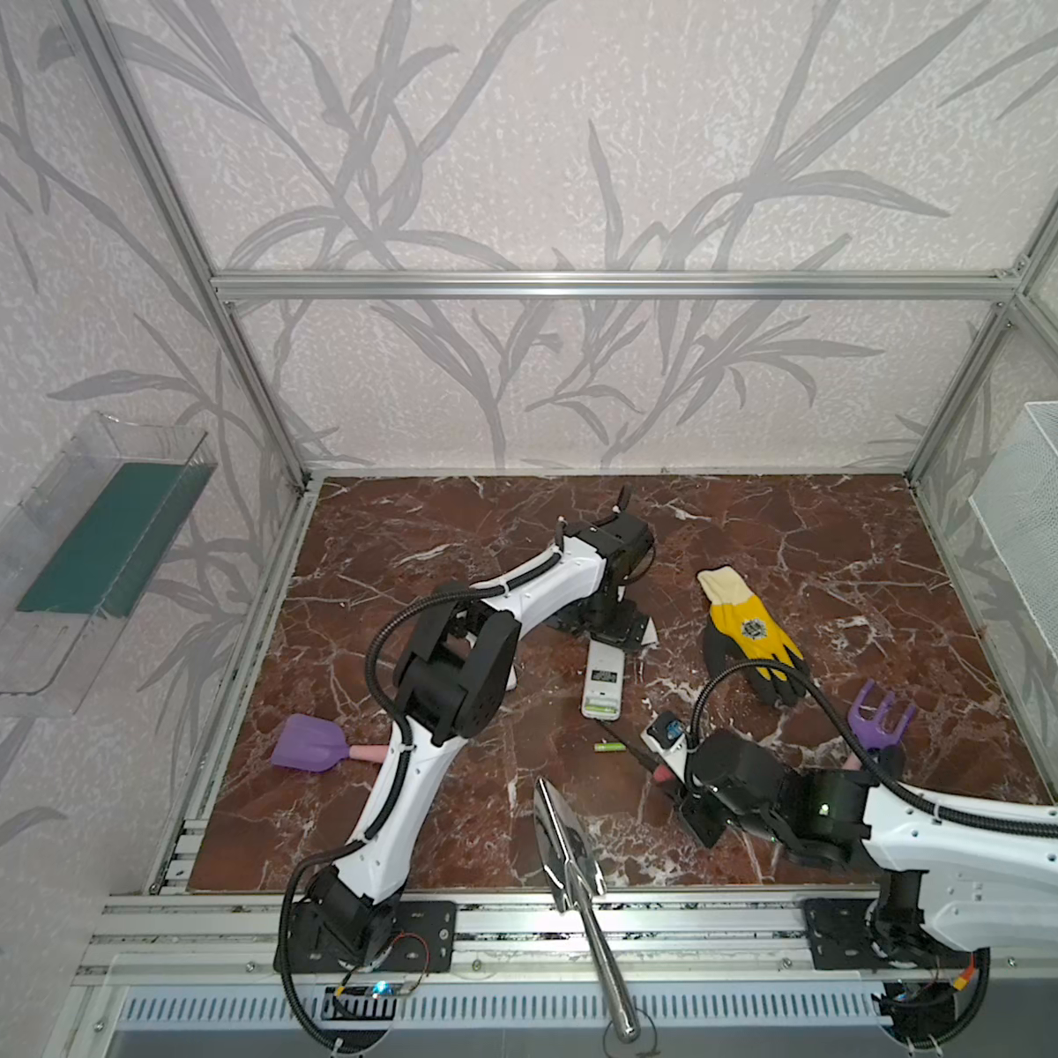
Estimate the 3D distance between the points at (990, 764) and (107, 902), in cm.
115.2
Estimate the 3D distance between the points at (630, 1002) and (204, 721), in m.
0.718
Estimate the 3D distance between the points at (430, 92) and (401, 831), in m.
0.851
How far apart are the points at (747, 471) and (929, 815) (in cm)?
82.5
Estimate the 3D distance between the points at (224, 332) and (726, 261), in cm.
77.7
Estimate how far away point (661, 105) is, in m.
0.815
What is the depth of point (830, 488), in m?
1.236
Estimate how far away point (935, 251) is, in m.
0.965
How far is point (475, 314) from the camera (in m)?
1.037
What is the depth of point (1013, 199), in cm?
89.5
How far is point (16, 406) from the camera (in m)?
0.663
